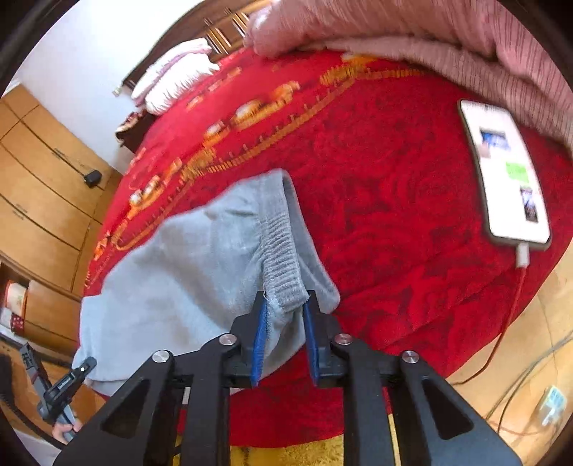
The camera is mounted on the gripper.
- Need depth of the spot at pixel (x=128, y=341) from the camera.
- 0.203 metres.
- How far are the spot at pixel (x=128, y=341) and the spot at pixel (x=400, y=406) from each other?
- 0.293 metres.
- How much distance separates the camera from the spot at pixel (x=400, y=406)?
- 0.051 metres.
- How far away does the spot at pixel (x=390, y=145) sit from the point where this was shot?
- 0.173 metres.
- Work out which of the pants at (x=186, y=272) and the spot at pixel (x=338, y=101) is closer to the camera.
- The pants at (x=186, y=272).
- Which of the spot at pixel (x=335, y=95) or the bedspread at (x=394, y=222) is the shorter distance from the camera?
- The bedspread at (x=394, y=222).
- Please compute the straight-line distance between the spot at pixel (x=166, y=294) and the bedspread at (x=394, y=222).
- 0.219 metres.
